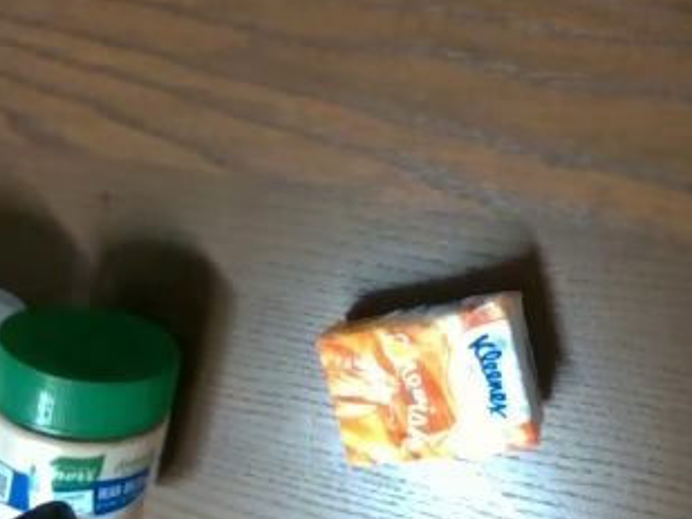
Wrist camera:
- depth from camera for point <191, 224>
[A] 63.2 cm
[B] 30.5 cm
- [B] 30.5 cm
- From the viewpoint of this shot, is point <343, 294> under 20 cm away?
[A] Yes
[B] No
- [B] No
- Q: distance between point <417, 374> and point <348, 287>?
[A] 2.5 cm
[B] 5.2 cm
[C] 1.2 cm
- [B] 5.2 cm
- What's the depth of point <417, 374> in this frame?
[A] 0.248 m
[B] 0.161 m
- [A] 0.248 m
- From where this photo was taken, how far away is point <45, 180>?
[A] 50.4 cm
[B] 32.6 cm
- [B] 32.6 cm
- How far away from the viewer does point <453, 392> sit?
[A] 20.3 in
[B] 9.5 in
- [B] 9.5 in
